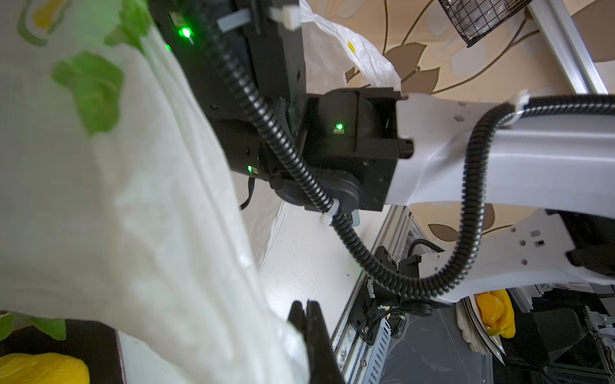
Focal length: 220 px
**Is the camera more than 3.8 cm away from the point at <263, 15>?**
yep

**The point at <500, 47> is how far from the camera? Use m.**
0.411 m

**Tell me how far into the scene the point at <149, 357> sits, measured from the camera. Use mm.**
233 mm

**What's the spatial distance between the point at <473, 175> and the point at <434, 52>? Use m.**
0.503 m

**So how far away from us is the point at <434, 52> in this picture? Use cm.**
47.0 cm

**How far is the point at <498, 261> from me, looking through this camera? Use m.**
0.241 m

